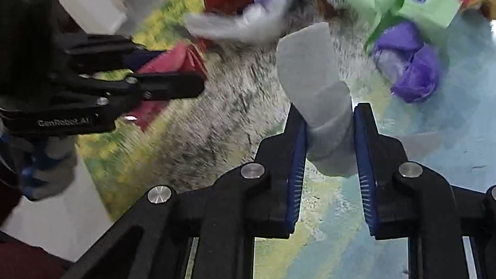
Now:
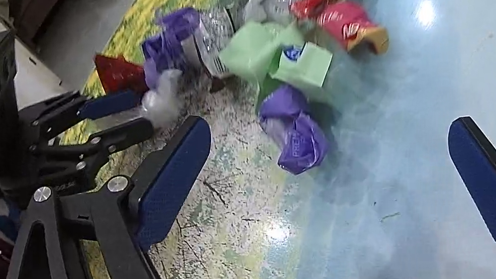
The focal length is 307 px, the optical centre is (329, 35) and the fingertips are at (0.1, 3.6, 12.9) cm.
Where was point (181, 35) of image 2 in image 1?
out of view
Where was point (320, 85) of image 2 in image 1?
[445, 28]
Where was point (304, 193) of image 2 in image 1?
[398, 128]
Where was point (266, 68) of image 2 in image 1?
[389, 5]
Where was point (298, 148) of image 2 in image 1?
[415, 79]
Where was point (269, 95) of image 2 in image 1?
[389, 28]
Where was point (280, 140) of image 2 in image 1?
[395, 70]
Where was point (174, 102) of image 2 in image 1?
[280, 21]
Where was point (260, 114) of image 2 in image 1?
[375, 45]
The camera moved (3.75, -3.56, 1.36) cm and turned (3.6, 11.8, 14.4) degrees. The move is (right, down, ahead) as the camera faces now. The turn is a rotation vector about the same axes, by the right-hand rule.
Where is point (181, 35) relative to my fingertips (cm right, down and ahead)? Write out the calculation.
In image 1: out of view, so can't triangulate
Depth by eye ≈ 24.8 cm
Right of the camera ≈ -13.1 cm
Down from the camera ≈ 0.0 cm
Offset = (right, down, depth) - fingertips = (-13.1, 0.0, 24.8) - (0.1, 3.6, 12.9) = (-13.2, -3.6, 11.9) cm
Between the fingers? no
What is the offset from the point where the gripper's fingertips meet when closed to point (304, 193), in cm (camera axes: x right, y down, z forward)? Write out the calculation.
In image 1: (398, 128)
Lens distortion: too large to triangulate
Depth by eye ≈ 17.7 cm
Right of the camera ≈ -1.6 cm
Down from the camera ≈ 10.1 cm
Offset = (right, down, depth) - fingertips = (-1.6, 10.1, 17.7) - (0.1, 3.6, 12.9) = (-1.7, 6.5, 4.8) cm
Between the fingers? no
